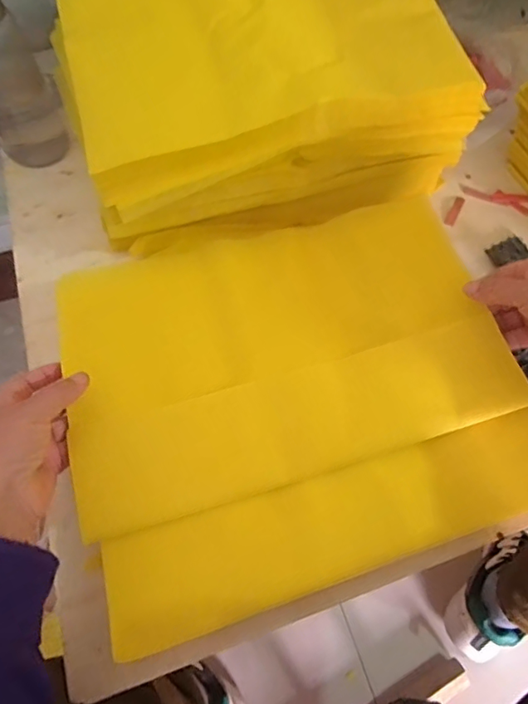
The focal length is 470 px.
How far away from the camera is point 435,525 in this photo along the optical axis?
346 mm

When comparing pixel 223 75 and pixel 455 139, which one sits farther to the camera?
pixel 455 139

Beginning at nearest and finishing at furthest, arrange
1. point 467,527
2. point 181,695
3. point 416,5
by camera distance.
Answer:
1. point 467,527
2. point 416,5
3. point 181,695

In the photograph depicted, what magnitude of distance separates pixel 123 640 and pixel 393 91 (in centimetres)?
47.9

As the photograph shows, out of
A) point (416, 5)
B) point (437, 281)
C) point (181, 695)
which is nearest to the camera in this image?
point (437, 281)

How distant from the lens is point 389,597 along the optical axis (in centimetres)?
72.2

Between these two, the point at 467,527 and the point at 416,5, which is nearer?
the point at 467,527

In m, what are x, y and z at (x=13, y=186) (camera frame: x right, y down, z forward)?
(-0.284, -0.189, 0.556)

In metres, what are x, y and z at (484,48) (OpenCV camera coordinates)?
(0.296, -0.406, 0.625)

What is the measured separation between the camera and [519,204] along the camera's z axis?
21.18 inches

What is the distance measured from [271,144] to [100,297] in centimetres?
19.7

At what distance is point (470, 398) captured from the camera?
0.375m

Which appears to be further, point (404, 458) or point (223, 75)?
point (223, 75)

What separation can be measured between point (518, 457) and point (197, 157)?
0.356 meters

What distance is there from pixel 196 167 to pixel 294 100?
3.99 inches

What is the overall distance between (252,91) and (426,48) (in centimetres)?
17.6

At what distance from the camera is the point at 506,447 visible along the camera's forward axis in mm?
362

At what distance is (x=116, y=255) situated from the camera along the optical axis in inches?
19.85

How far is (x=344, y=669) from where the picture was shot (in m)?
0.687

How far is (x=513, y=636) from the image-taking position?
0.629 metres

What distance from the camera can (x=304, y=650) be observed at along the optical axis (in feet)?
2.284

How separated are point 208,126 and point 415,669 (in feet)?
2.511

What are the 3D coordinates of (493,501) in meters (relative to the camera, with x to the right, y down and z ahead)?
(0.174, 0.113, 0.348)
